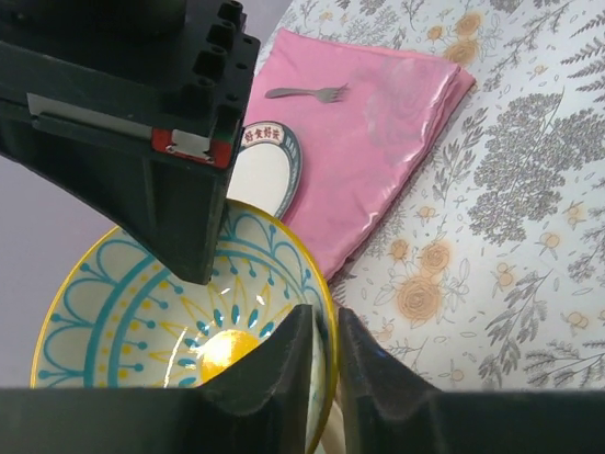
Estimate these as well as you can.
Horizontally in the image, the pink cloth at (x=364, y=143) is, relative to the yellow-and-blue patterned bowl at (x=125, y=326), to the right.
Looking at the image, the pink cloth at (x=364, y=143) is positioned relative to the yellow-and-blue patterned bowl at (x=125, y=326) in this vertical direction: up.
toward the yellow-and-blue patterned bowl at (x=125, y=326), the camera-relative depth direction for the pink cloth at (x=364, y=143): closer
